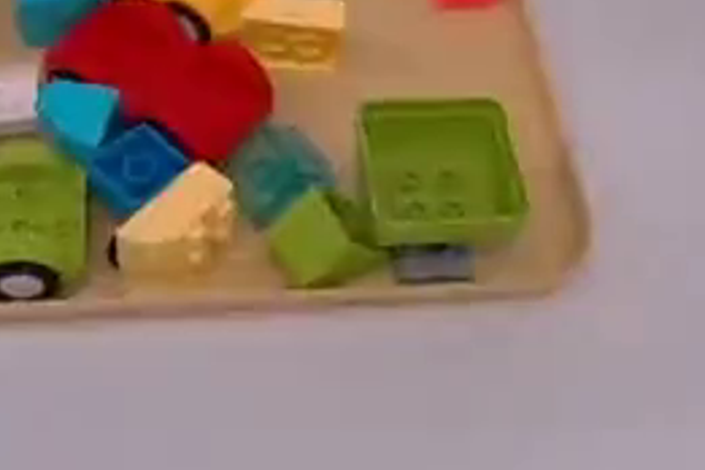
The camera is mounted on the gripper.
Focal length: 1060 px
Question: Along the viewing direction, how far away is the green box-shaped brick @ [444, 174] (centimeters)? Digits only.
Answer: 44.2

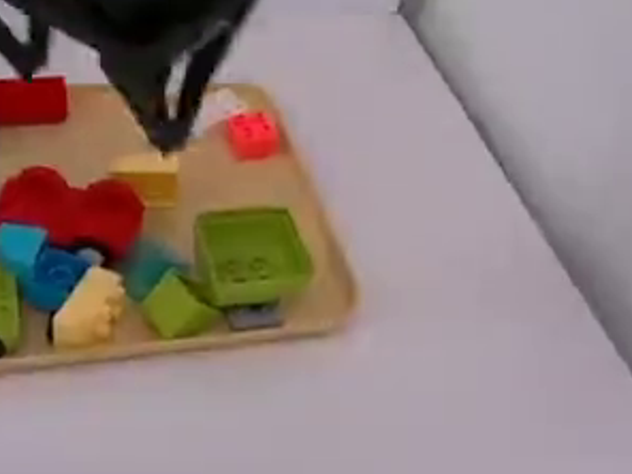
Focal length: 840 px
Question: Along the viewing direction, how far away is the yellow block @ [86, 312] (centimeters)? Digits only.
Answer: 48.6

